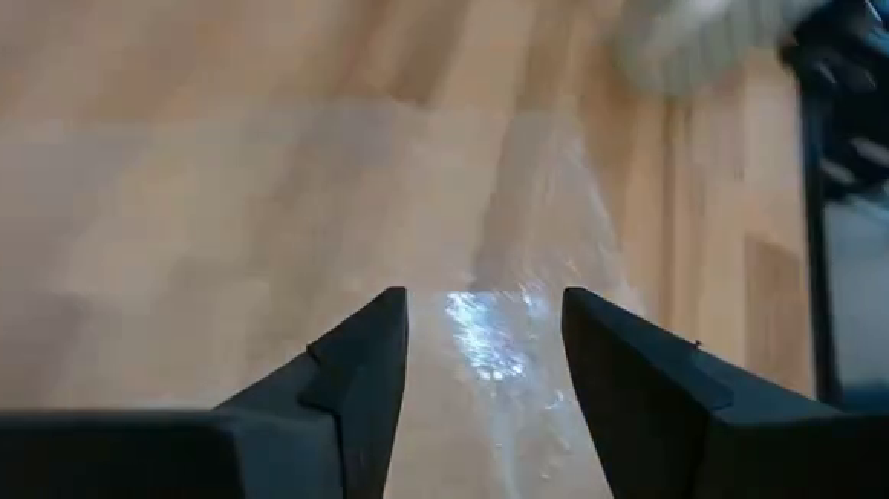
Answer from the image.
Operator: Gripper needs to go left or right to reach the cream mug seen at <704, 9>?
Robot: Right, judging by the image.
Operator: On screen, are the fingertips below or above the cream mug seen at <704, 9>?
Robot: The fingertips appear below the cream mug seen at <704, 9> in the picture.
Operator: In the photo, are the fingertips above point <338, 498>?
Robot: Yes.
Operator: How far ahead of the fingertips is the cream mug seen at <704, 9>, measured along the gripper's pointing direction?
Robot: Looks like 226 millimetres.
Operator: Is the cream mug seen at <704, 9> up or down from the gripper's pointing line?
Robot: It's up in the gripper's frame.
